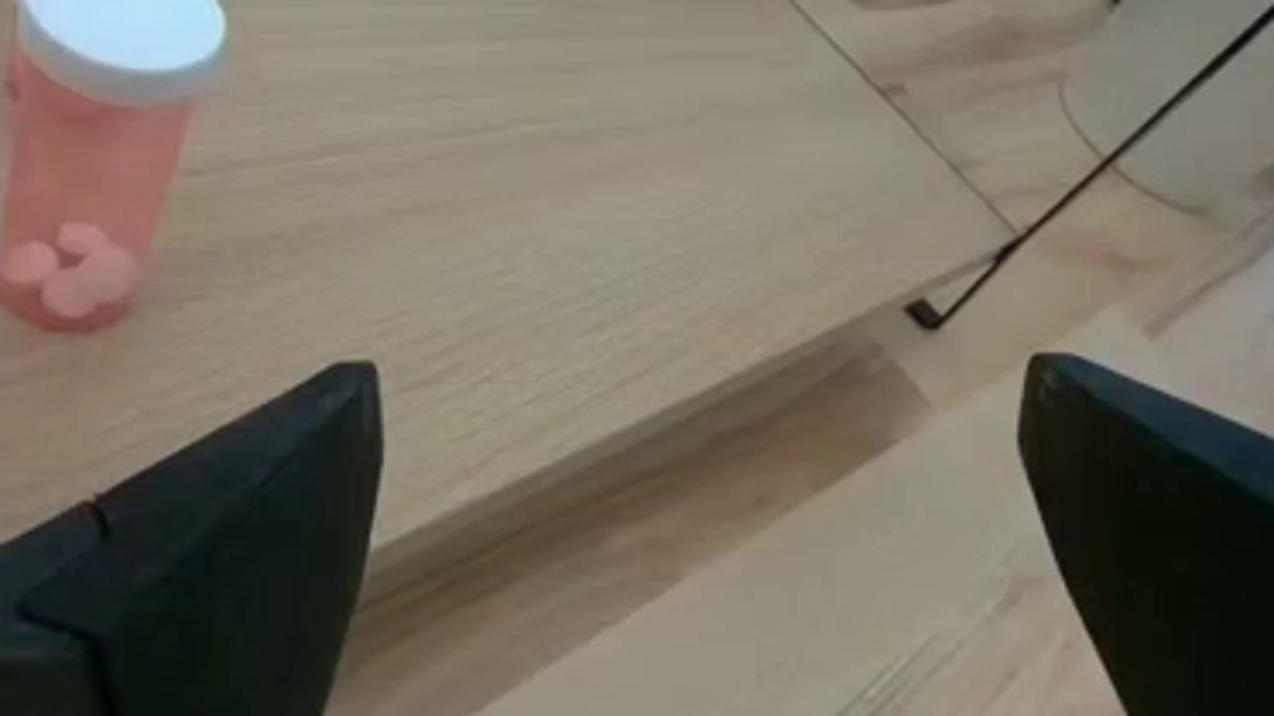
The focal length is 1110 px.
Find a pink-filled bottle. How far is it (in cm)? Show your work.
Location: (121, 18)
Edges: (16, 133), (180, 147)
Size in pixels = √((180 − 16)² + (147 − 133)²) = 165 px
True size ≈ 2.3 cm
Distance = focal length × true size / size in pixels = 1110 × 2.3 / 165 = 15.5 cm
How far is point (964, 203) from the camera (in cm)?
36.1
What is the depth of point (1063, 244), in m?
0.470
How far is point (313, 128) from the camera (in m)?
0.246
